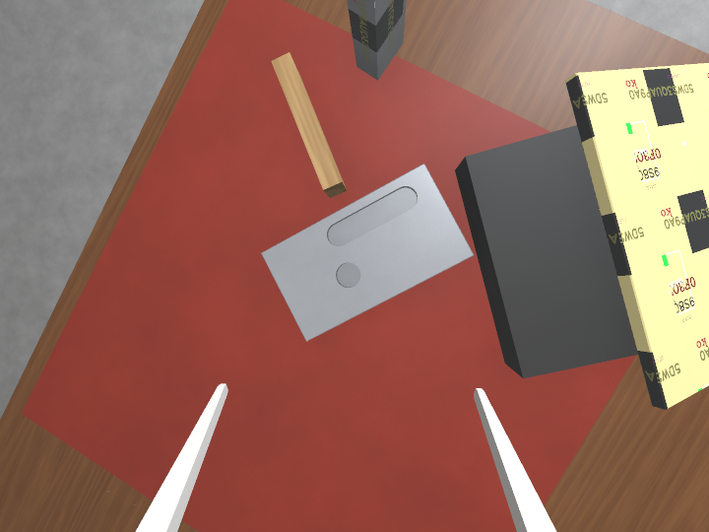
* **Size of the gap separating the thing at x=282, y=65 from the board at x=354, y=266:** 0.4 inches
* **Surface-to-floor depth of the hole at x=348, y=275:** 0.2 inches
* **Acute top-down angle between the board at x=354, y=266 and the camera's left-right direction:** 28 deg
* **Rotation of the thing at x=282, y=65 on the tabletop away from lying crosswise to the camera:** 68 deg
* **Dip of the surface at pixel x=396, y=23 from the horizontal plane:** 90 deg
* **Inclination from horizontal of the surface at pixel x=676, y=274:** 22 deg
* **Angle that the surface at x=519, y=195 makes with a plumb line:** 90 deg
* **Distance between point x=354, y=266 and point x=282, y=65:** 4.9 inches
